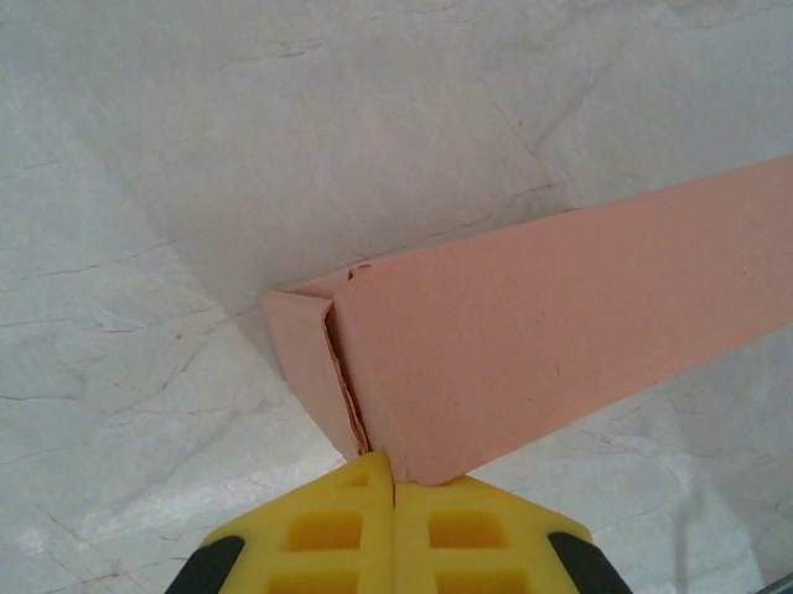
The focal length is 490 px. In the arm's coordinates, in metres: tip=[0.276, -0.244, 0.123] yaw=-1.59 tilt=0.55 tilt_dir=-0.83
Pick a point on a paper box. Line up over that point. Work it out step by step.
Paper box: pixel (441, 358)
Where the gripper would land: (287, 377)
Offset right in the image ≈ 0.004 m
Offset up in the image ≈ 0.026 m
Image right, in the arm's axes = (cos(yaw), sin(yaw)) = (cos(-1.59), sin(-1.59)) = (-0.019, -1.000)
Image up, in the arm's axes = (-sin(yaw), cos(yaw)) = (1.000, -0.019)
Move = offset right * image right + offset up * image up = 0.004 * (-0.019, -1.000) + 0.026 * (1.000, -0.019) = (0.026, -0.004) m
Goal = tip + move = (0.276, -0.244) + (0.026, -0.004) = (0.302, -0.248) m
Length of the move = sqrt(0.026^2 + (-0.004)^2) = 0.026 m
Lined up to begin with (within 0.02 m)? 0.026 >= 0.02, so no
